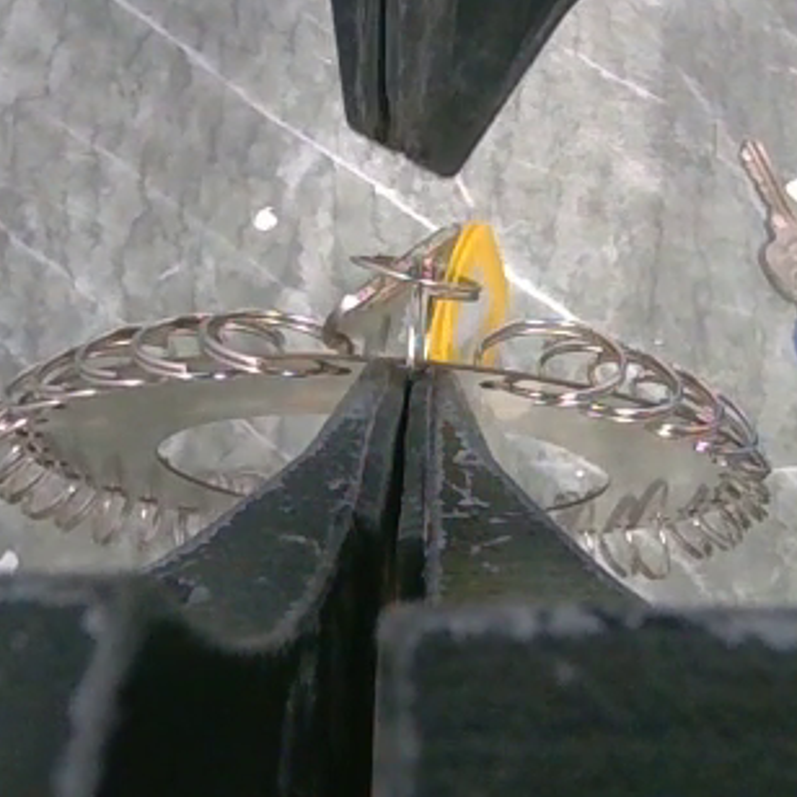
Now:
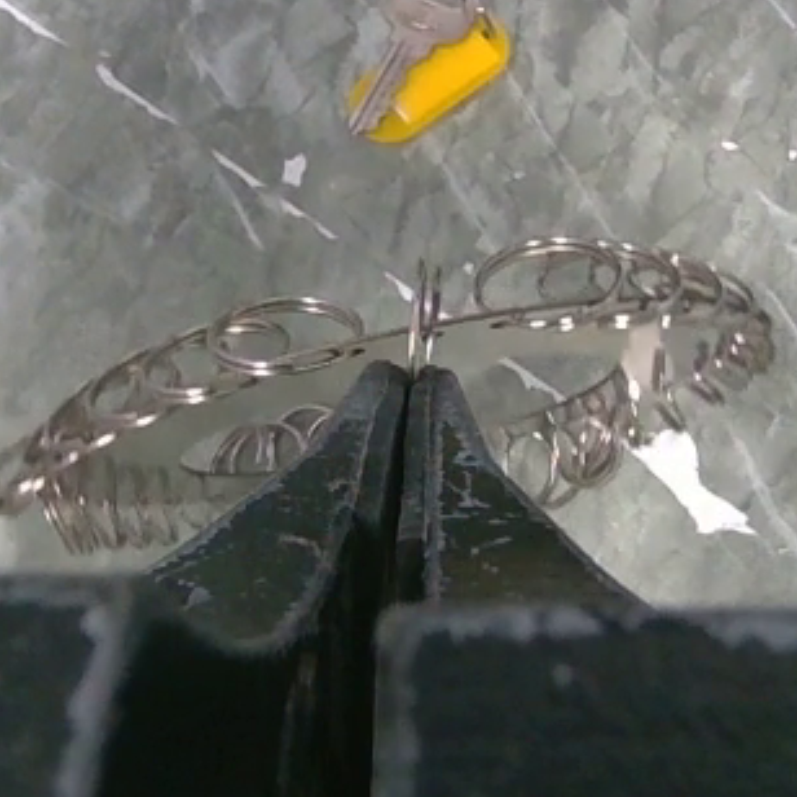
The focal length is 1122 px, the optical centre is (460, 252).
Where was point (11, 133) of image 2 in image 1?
out of view
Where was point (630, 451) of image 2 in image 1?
hidden
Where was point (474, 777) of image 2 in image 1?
on the gripper
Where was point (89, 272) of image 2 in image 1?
out of view
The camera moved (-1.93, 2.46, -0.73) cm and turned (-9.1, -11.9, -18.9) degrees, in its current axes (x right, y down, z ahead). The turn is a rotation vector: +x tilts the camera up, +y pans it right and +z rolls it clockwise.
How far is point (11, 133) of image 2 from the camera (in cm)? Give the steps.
Match in image 1: out of view, so can't triangulate
Estimated depth ≈ 30.3 cm
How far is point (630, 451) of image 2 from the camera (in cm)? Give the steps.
Match in image 1: hidden, so can't triangulate
Estimated depth ≈ 28.8 cm
